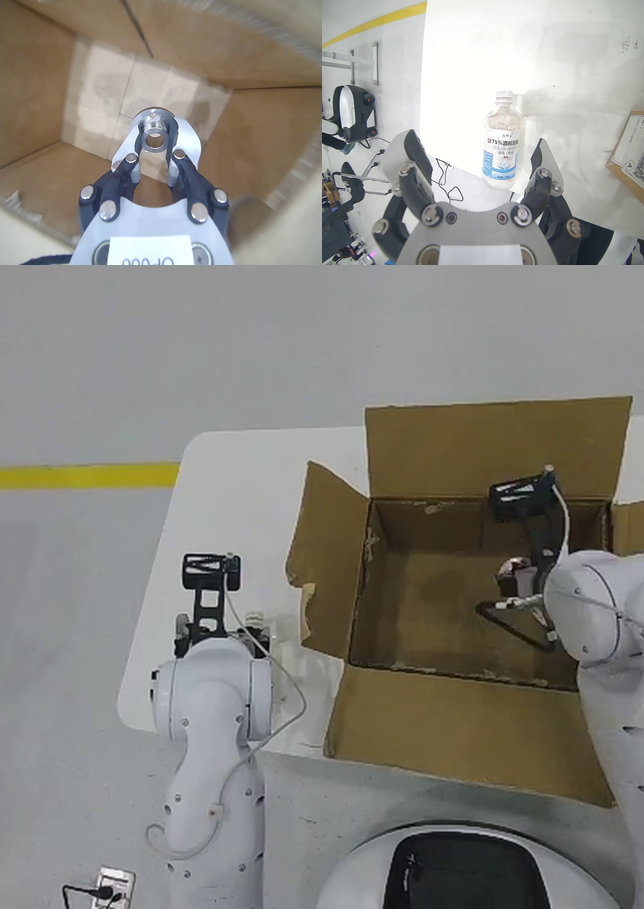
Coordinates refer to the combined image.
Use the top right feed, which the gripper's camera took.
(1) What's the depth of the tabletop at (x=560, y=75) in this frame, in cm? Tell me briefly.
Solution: Seen from the camera, the tabletop at (x=560, y=75) lies at a depth of 19.5 centimetres.
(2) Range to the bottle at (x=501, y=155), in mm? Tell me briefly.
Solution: The estimated depth of the bottle at (x=501, y=155) from the camera is 205 millimetres.
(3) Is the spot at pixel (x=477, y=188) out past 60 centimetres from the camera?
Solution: Yes.
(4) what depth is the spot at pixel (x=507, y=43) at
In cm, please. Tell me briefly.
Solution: The distance between the lens and the spot at pixel (x=507, y=43) is 21.9 centimetres.
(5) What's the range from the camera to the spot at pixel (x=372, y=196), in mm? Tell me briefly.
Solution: Relative to the camera, the spot at pixel (x=372, y=196) sits at a depth of 2035 millimetres.
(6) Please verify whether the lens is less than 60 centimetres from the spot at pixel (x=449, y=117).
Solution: Yes.
